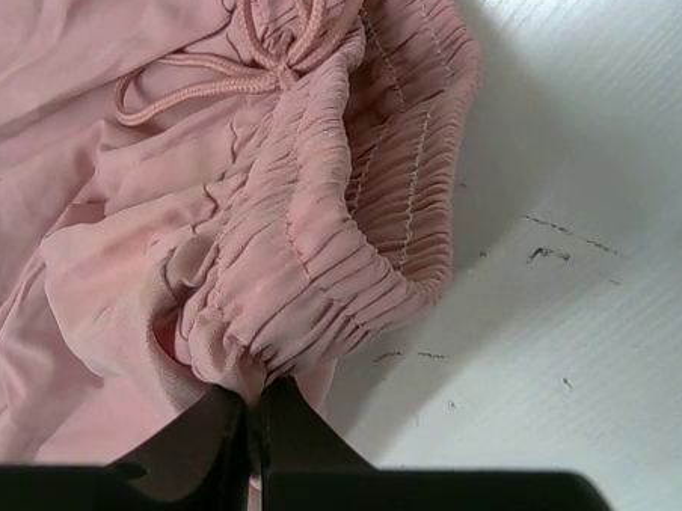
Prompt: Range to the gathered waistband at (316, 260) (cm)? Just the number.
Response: 12

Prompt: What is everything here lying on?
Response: The pink garment is lying on a white surface with dark scuff marks.

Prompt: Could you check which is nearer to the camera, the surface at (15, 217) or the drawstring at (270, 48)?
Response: drawstring at (270, 48)

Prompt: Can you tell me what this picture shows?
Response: A black gripper pinches a pink garment with a gathered elastic waistband and a tied drawstring, on a scuffed white surface.

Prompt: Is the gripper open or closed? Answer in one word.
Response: Closed

